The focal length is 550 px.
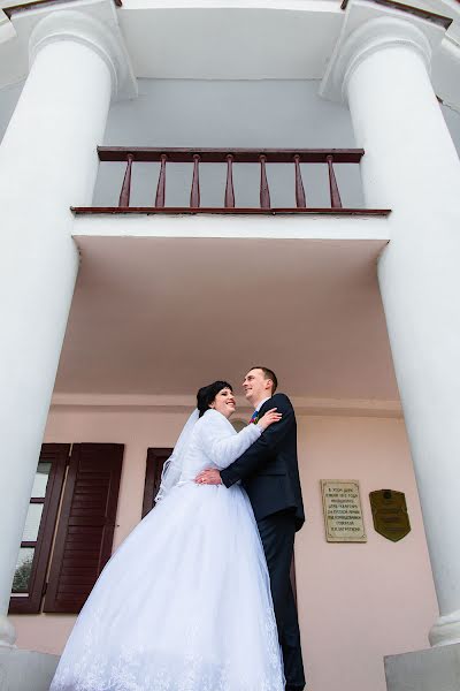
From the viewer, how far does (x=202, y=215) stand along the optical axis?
13.9ft

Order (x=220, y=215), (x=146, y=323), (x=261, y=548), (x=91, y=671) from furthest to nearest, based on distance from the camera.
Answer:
1. (x=146, y=323)
2. (x=220, y=215)
3. (x=261, y=548)
4. (x=91, y=671)

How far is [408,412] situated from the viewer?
355 centimetres

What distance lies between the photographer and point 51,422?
6.04 meters

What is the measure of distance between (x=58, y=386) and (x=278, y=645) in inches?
168

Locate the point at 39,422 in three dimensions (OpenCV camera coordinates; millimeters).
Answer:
(-1191, 478, 3463)

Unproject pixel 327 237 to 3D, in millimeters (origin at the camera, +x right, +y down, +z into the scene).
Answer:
(729, -807, 4152)

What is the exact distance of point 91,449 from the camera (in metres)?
5.87

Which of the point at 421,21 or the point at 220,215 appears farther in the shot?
the point at 421,21

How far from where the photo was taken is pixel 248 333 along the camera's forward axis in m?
5.22

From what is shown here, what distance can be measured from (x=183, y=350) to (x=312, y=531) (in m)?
2.23

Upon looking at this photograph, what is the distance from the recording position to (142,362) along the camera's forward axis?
18.4ft

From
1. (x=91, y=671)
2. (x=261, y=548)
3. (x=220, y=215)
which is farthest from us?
(x=220, y=215)

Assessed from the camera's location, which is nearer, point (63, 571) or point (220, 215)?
point (220, 215)

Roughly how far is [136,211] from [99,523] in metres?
3.13

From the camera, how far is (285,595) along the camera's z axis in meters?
2.70

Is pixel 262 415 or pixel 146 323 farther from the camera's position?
pixel 146 323

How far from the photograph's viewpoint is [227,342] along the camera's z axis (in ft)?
17.6

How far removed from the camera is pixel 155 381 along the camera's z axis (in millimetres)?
5934

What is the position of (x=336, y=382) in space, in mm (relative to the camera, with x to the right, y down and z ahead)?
(1140, 400, 5930)

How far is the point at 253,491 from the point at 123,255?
2189 millimetres

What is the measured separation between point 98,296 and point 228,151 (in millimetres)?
1696

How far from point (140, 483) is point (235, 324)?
1.99 meters
